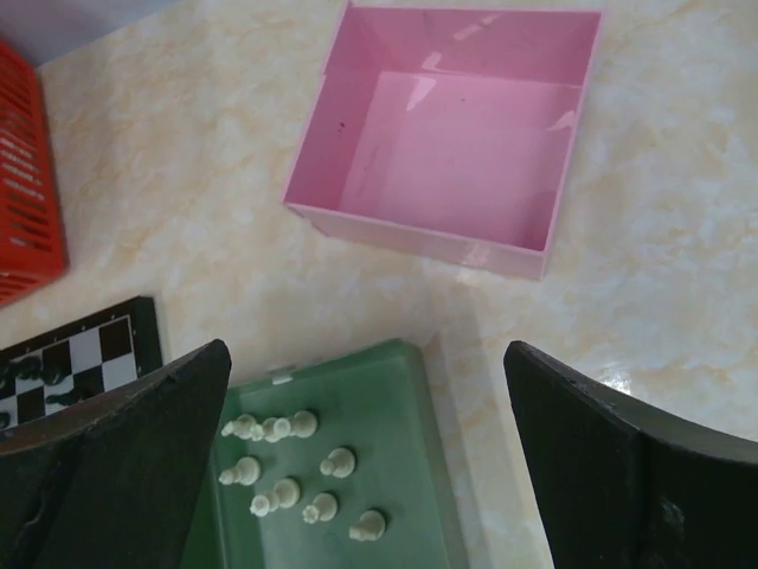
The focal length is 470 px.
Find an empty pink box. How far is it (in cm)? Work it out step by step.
Position in the image: (456, 136)
Endpoints: (320, 91), (572, 147)
Size in the image = √((572 − 320)² + (147 − 91)²) = 258 px
True size ≈ 17.7 cm
Depth = focal length × true size ÷ size in the image = 470 × 17.7 ÷ 258 = 32.2 cm
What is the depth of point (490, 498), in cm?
29.4
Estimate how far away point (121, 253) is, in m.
0.423
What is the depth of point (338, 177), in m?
0.351
